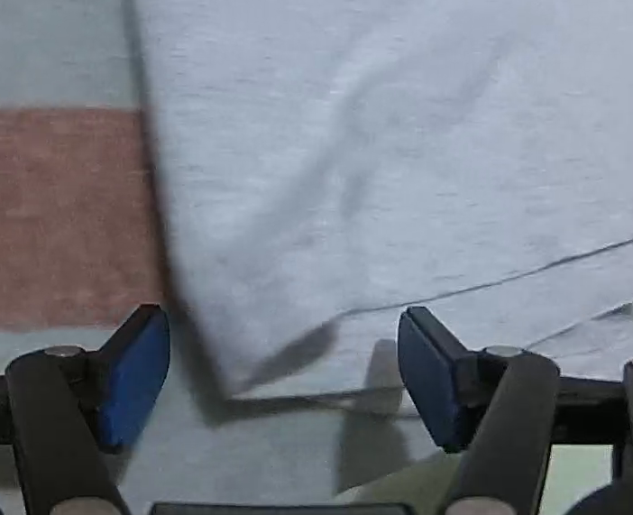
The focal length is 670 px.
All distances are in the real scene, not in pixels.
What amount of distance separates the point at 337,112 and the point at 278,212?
0.049 metres

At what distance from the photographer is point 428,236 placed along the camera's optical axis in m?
0.213

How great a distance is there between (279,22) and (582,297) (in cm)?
14.6

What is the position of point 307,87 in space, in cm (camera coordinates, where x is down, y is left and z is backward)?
(-5.7, 0.3, -22.1)

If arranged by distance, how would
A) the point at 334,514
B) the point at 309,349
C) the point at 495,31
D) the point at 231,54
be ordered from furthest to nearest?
1. the point at 495,31
2. the point at 231,54
3. the point at 309,349
4. the point at 334,514

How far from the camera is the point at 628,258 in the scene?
0.246m

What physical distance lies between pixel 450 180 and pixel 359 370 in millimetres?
83

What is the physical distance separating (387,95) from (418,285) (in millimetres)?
74

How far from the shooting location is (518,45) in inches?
11.32

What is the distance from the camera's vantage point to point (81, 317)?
16.2cm

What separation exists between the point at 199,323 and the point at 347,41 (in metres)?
0.127

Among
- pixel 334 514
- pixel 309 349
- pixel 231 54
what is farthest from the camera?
pixel 231 54

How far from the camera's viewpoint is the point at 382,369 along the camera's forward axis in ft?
0.594

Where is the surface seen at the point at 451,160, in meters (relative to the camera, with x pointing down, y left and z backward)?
(-0.033, -0.048, -0.233)

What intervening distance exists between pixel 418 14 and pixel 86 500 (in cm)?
24.7

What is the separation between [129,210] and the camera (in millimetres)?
181

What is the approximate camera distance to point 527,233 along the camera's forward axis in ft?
0.756

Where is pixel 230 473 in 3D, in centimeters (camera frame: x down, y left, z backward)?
(5.3, 2.0, -15.9)

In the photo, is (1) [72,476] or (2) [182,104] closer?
(1) [72,476]

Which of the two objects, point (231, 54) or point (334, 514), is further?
point (231, 54)

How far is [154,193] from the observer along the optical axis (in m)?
0.186

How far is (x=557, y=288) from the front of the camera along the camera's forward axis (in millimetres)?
223
